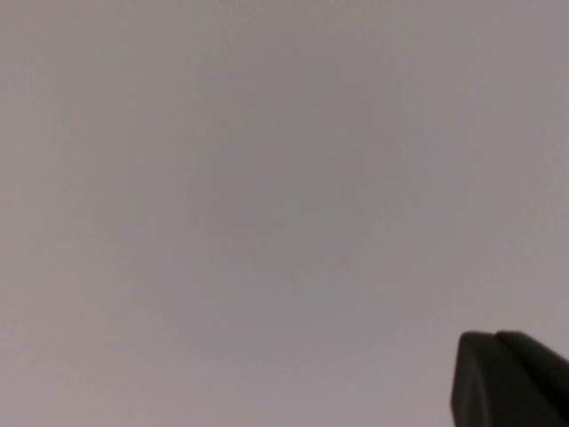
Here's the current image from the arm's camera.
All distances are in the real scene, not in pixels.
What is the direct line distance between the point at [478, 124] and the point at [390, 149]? 55 mm
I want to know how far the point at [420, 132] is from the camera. 335 mm
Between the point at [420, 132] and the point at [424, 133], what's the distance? 2 mm
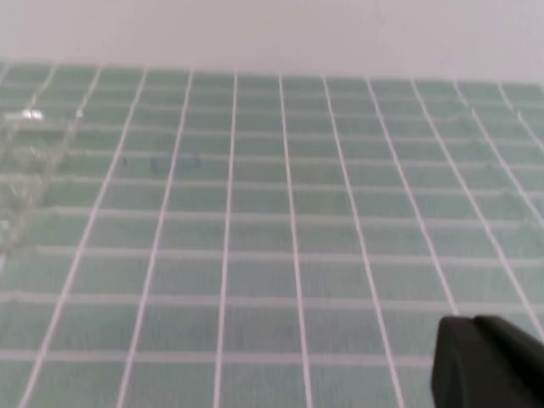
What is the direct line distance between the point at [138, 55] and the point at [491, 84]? 414 mm
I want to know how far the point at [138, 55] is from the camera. 580 mm
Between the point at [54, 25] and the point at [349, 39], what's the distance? 320 mm
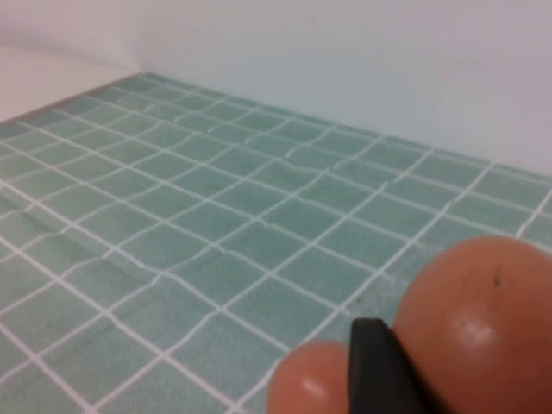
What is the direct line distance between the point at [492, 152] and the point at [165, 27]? 374 mm
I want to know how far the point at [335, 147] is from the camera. 440 mm
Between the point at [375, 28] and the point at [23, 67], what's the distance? 500 mm
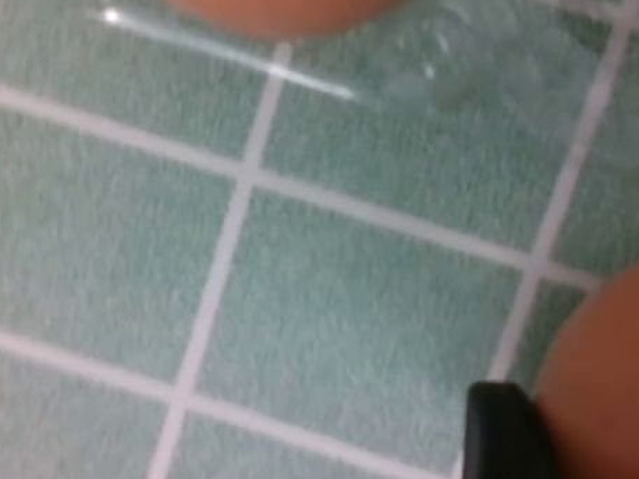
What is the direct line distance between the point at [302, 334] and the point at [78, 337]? 38 mm
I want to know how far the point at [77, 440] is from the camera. 146 mm
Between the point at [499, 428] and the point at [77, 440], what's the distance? 78 mm
